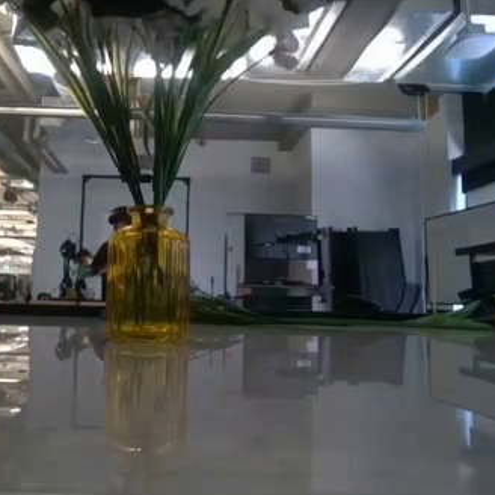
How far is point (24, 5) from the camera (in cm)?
36.6
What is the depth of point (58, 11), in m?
0.36
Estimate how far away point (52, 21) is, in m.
0.37
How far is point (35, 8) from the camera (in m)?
0.36
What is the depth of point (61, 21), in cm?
36.4
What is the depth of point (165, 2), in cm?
34.0
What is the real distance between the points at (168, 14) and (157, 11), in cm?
0.9
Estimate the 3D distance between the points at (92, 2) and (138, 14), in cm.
3.3
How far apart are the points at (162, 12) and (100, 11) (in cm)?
4.5
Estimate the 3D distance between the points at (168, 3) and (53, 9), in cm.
8.4
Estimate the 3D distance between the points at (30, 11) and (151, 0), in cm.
9.6
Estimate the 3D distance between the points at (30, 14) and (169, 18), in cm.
10.4
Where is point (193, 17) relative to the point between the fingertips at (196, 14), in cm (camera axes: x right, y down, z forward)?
-0.3, 0.6, -0.8
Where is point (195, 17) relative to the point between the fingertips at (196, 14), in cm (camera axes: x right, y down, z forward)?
-0.1, 0.6, -0.9
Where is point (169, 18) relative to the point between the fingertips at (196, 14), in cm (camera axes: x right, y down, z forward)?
-2.1, 0.9, -1.2
